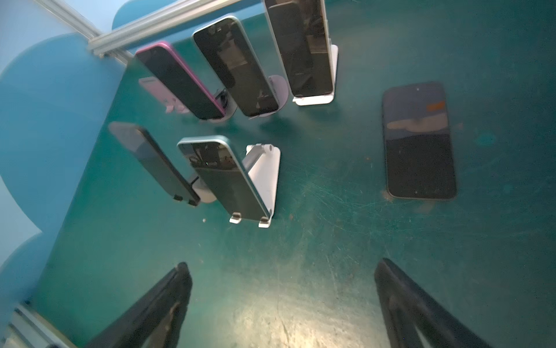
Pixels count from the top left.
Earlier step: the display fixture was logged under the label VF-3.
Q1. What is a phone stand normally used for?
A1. Propping up a phone

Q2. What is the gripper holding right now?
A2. Nothing

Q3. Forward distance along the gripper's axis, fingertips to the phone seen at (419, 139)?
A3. 17.2 centimetres

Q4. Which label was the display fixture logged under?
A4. VF-3

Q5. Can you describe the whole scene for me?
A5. Several phones are on a dark green surface, most of them propped up on small stands towards the upper left. One dark phone lies flat on the right. A pale rail and a light blue and white area are at the left, and two dark gripper fingers show at the bottom.

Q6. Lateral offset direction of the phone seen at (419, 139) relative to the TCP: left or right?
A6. Right

